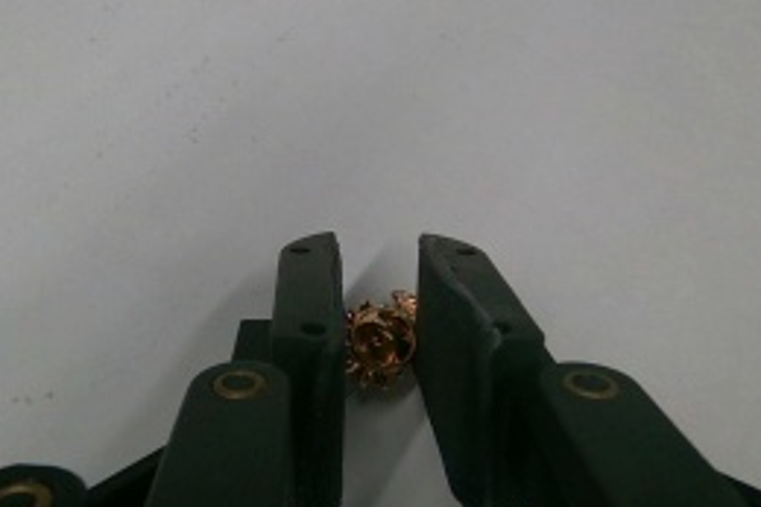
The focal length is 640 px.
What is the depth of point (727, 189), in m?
0.131
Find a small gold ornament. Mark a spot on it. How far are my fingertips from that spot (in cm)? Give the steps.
Where the fingertips would meet: at (387, 326), depth ≈ 11.4 cm
Small gold ornament: at (379, 323), depth ≈ 9.6 cm
Forward = object depth − fingertip depth = 9.6 − 11.4 = -1.8 cm
Right of the fingertips ≈ -0.3 cm
Down from the fingertips ≈ -0.2 cm
Distance = √(forward² + right² + down²) = √((-1.8)² + (-0.3)² + (-0.2)²) = 1.8 cm
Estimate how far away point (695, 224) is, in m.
0.127
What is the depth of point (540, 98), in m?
0.136
